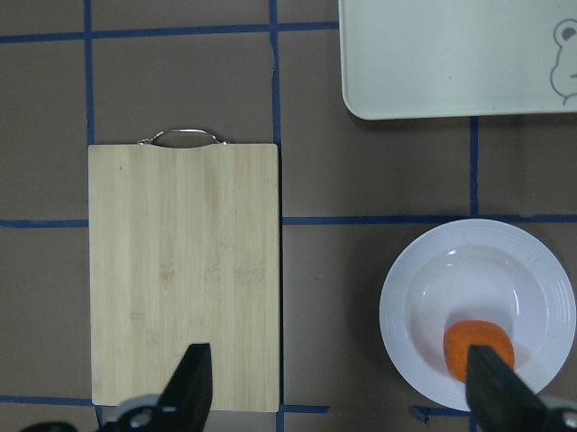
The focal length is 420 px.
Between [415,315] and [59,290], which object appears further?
[59,290]

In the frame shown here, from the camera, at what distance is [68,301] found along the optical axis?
21.76 inches

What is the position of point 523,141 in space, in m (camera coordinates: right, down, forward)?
(0.280, -0.089, 0.505)

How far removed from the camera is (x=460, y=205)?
514 millimetres

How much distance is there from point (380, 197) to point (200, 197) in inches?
8.89

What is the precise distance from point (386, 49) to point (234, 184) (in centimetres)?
24.9

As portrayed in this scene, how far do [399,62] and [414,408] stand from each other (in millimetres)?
433

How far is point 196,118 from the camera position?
0.53 metres

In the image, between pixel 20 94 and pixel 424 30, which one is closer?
pixel 424 30

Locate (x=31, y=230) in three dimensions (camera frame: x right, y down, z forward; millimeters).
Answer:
(-348, 21, 553)

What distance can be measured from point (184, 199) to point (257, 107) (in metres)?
0.15

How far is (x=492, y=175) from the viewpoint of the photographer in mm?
510

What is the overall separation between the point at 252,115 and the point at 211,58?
0.09 meters

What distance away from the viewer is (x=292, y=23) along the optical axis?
0.52 metres

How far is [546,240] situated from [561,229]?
2.1cm

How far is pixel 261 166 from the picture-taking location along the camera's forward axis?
523 millimetres

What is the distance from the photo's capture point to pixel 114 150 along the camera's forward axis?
0.54 meters

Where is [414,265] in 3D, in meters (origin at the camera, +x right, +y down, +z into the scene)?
(0.144, 0.060, 0.493)

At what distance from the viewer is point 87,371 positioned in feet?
1.82

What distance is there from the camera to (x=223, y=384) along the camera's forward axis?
1.756 feet
